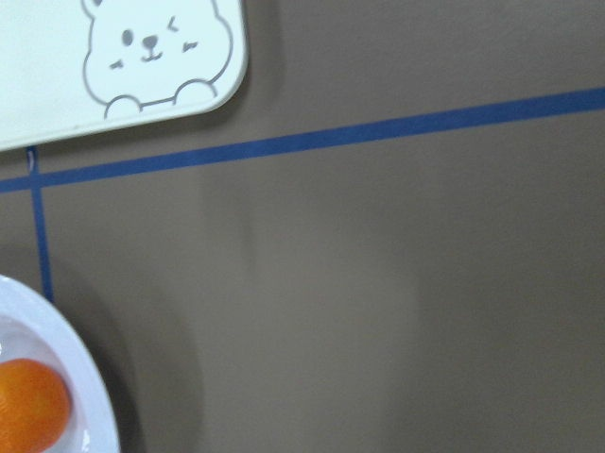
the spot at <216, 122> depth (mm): 270
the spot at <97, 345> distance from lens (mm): 315
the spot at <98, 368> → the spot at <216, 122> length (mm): 198
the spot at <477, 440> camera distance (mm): 229
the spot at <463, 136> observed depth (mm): 222
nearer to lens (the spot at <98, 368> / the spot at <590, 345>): spot at <590, 345>
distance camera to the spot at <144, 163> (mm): 290
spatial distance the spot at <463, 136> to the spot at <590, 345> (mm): 118
